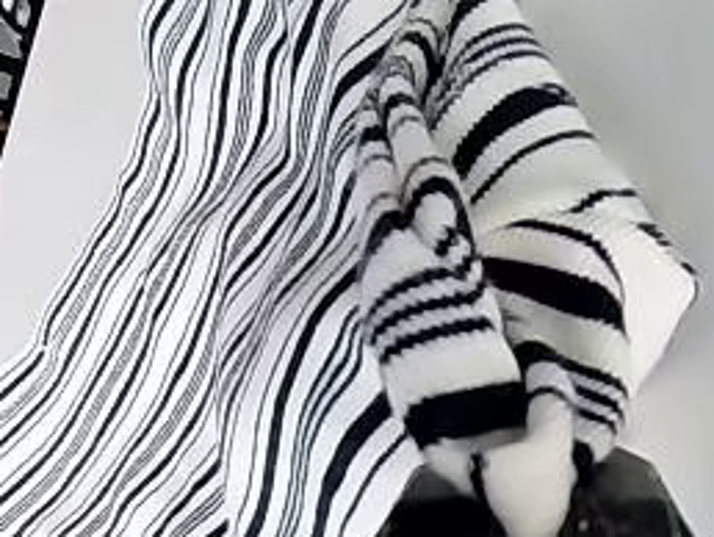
How far off is the cloth at x=477, y=308 from the spot at pixel x=488, y=173? Roughly is fine.
About 4 cm apart.

Taking 6 cm as the threshold, is the cloth at x=477, y=308 beyond it from the camera? Answer yes or no.
yes

Between the spot at pixel x=549, y=300 and the spot at pixel x=170, y=26, what's closest to the camera?
The spot at pixel x=549, y=300 is closer to the camera.

between the spot at pixel x=247, y=507 and the spot at pixel x=150, y=328 which is further from camera
Farther: the spot at pixel x=150, y=328

Depth to the spot at pixel x=23, y=505, please. Roughly is fine.
Looks like 34 cm.

